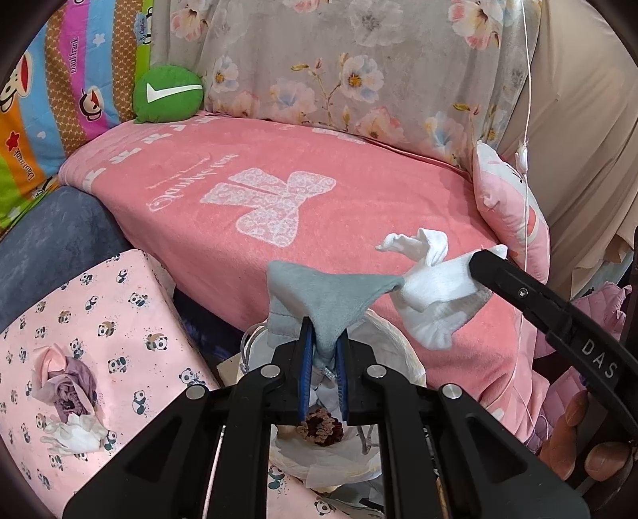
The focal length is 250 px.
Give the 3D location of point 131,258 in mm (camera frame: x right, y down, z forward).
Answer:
(-351, -2, 361)

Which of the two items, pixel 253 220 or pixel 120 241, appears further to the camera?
pixel 120 241

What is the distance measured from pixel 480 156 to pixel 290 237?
0.626m

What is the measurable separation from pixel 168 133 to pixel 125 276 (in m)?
0.627

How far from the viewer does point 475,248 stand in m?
0.478

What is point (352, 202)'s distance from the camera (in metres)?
0.508

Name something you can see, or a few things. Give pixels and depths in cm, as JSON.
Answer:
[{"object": "lined bin", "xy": [402, 351], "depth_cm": 32.1}]

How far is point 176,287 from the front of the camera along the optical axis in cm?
53.4

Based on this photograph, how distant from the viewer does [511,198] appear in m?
0.439

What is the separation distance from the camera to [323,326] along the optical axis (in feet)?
0.371

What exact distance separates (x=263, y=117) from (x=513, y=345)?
1.105 meters

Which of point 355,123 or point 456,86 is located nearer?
point 456,86

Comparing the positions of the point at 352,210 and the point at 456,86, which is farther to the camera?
the point at 456,86

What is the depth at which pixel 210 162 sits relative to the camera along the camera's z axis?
1.825 ft

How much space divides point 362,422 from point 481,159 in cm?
77.1

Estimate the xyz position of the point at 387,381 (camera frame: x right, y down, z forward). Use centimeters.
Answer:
(2.2, 3.9, 7.1)

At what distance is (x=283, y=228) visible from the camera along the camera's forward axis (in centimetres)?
41.2

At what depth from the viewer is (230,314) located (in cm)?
47.5
